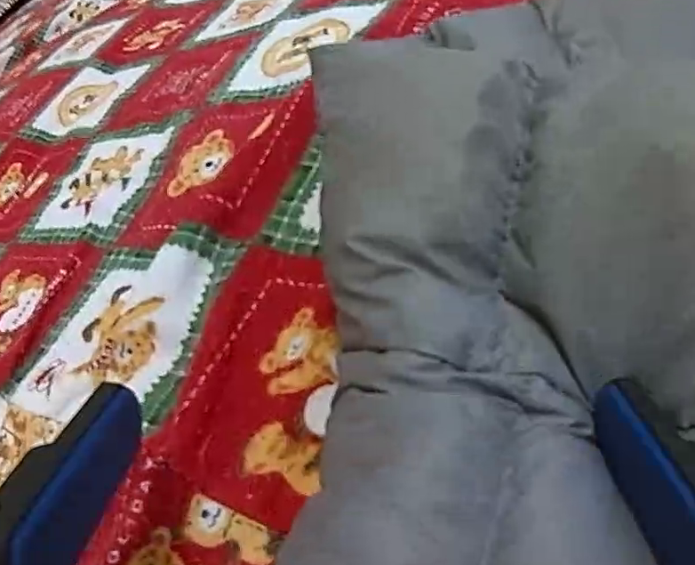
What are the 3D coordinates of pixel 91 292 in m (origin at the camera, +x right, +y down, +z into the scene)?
(-0.099, 0.006, 0.193)

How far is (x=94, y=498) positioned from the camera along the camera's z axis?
89 mm

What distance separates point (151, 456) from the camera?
0.125 metres

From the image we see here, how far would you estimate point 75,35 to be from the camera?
43.4cm

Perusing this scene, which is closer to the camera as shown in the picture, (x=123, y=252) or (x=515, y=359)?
(x=515, y=359)

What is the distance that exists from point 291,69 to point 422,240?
0.167 m

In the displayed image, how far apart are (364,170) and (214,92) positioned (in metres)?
0.166

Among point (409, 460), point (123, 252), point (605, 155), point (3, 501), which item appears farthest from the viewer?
point (123, 252)

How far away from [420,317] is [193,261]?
0.302 ft

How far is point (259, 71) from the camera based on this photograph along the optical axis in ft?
0.849

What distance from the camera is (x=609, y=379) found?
0.102m

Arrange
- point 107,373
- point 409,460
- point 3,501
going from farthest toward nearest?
point 107,373
point 409,460
point 3,501

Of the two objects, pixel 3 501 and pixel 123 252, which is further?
pixel 123 252

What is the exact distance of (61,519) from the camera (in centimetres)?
7.5

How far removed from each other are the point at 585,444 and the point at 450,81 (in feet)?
0.305

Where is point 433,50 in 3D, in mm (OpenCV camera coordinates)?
(24, -64, 138)

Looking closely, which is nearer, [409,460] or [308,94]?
[409,460]

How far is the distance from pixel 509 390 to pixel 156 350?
0.346 feet

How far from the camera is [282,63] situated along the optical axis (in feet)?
0.832

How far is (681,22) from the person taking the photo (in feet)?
0.482

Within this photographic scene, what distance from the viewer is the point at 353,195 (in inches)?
4.90

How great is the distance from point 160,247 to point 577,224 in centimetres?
13.3

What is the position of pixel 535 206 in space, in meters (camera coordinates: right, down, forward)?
(0.043, -0.017, 0.119)
